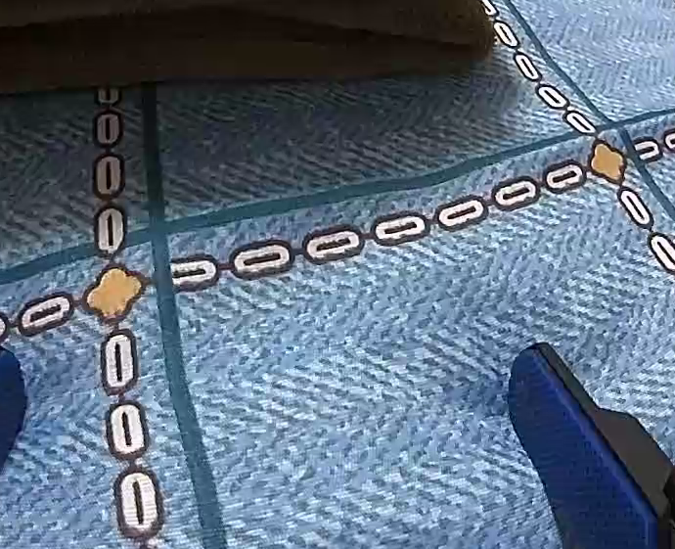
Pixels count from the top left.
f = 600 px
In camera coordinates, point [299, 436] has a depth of 101 mm.
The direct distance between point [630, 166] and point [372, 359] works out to 97 mm.
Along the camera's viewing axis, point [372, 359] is 112 mm out.
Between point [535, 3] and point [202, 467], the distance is 192 mm.
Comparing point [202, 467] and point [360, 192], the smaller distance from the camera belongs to point [202, 467].
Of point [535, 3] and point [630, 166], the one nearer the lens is point [630, 166].
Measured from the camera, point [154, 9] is 124 mm away.
